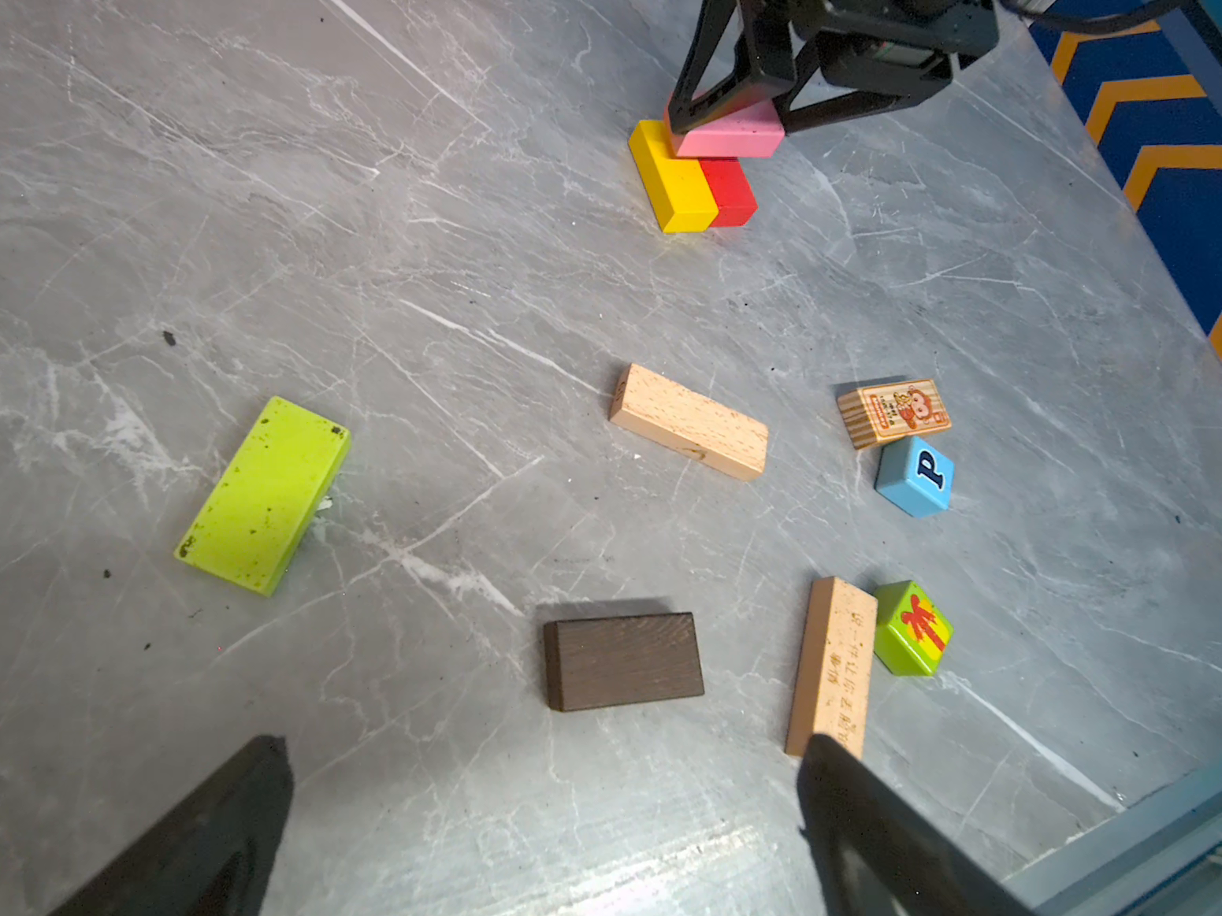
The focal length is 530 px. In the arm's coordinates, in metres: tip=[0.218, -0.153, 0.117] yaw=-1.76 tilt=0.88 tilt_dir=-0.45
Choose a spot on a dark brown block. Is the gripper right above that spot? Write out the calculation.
Dark brown block: at (623, 662)
Spot straight below the gripper: (448, 728)
Offset right in the image ≈ 0.062 m
Offset up in the image ≈ 0.020 m
Image right, in the arm's axes = (cos(yaw), sin(yaw)) = (cos(-1.76), sin(-1.76)) = (-0.188, -0.982)
Image up, in the arm's axes = (-sin(yaw), cos(yaw)) = (0.982, -0.188)
Move = offset right × image right + offset up × image up = 0.062 × (-0.188, -0.982) + 0.020 × (0.982, -0.188) = (0.008, -0.065) m
Goal = tip + move = (0.218, -0.153) + (0.008, -0.065) = (0.226, -0.218) m
Length of the move = √(0.008² + (-0.065)²) = 0.065 m
Lined up (within 0.02 m)? 0.065 ≥ 0.02, so no
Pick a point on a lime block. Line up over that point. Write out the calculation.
Lime block: at (265, 495)
Spot straight below the gripper: (448, 728)
Offset right in the image ≈ -0.068 m
Offset up in the image ≈ 0.070 m
Image right, in the arm's axes = (cos(yaw), sin(yaw)) = (cos(-1.76), sin(-1.76)) = (-0.188, -0.982)
Image up, in the arm's axes = (-sin(yaw), cos(yaw)) = (0.982, -0.188)
Move = offset right × image right + offset up × image up = -0.068 × (-0.188, -0.982) + 0.070 × (0.982, -0.188) = (0.082, 0.054) m
Goal = tip + move = (0.218, -0.153) + (0.082, 0.054) = (0.300, -0.099) m
Length of the move = √(0.082² + 0.054²) = 0.098 m
Lined up before the move (within 0.02 m)? 0.098 ≥ 0.02, so no
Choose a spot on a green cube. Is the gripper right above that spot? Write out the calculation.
Green cube: at (912, 628)
Spot straight below the gripper: (448, 728)
Offset right in the image ≈ 0.204 m
Offset up in the image ≈ 0.035 m
Image right, in the arm's axes = (cos(yaw), sin(yaw)) = (cos(-1.76), sin(-1.76)) = (-0.188, -0.982)
Image up, in the arm's axes = (-sin(yaw), cos(yaw)) = (0.982, -0.188)
Move = offset right × image right + offset up × image up = 0.204 × (-0.188, -0.982) + 0.035 × (0.982, -0.188) = (-0.004, -0.207) m
Goal = tip + move = (0.218, -0.153) + (-0.004, -0.207) = (0.214, -0.360) m
Length of the move = √((-0.004)² + (-0.207)²) = 0.207 m
Lined up (within 0.02 m)? 0.207 ≥ 0.02, so no
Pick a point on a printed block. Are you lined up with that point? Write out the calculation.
Printed block: at (891, 412)
Spot straight below the gripper: (448, 728)
Offset right in the image ≈ 0.227 m
Offset up in the image ≈ 0.141 m
Image right, in the arm's axes = (cos(yaw), sin(yaw)) = (cos(-1.76), sin(-1.76)) = (-0.188, -0.982)
Image up, in the arm's axes = (-sin(yaw), cos(yaw)) = (0.982, -0.188)
Move = offset right × image right + offset up × image up = 0.227 × (-0.188, -0.982) + 0.141 × (0.982, -0.188) = (0.096, -0.249) m
Goal = tip + move = (0.218, -0.153) + (0.096, -0.249) = (0.314, -0.402) m
Length of the move = √(0.096² + (-0.249)²) = 0.267 m
Lined up (within 0.02 m)? 0.267 ≥ 0.02, so no
